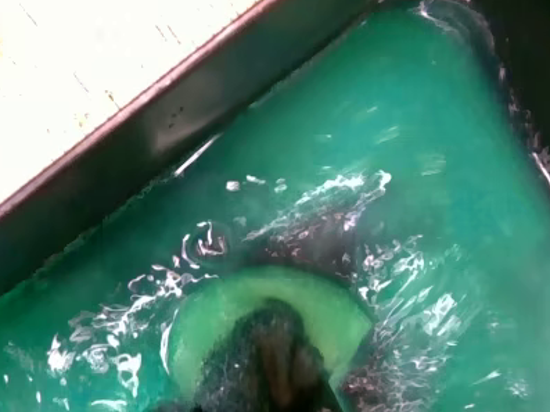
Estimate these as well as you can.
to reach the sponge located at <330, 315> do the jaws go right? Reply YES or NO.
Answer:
YES
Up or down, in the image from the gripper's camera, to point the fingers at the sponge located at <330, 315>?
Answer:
up
